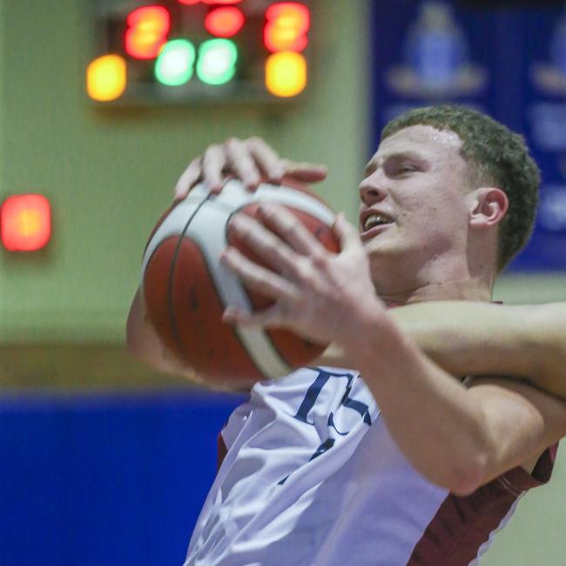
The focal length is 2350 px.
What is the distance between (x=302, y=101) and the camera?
1148 centimetres

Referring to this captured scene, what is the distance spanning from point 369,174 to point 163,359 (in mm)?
645

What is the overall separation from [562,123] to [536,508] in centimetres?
291

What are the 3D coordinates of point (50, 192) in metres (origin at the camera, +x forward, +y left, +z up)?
(12.12, 1.20, 0.47)

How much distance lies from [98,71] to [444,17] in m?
1.81

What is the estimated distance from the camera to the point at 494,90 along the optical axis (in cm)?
1051

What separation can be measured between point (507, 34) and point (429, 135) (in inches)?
232

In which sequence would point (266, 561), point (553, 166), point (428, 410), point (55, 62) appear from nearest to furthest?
point (428, 410) → point (266, 561) → point (553, 166) → point (55, 62)

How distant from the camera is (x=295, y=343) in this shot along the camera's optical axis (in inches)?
136

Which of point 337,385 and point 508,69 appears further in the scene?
point 508,69

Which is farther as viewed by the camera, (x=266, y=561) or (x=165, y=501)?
(x=165, y=501)

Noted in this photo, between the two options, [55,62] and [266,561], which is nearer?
[266,561]

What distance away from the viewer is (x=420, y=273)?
4625 mm

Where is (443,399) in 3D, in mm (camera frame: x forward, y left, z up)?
(3400, -233, -168)

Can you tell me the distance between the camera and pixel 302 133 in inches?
456

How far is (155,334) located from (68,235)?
8063mm

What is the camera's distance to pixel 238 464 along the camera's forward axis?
14.6 ft

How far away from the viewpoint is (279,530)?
165 inches

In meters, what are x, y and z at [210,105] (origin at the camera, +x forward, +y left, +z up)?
(11.79, 0.37, 0.89)

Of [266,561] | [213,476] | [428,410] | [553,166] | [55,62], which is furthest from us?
[55,62]

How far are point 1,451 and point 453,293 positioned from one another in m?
2.89

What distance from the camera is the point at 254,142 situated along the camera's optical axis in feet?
12.7

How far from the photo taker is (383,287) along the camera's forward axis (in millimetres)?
4687
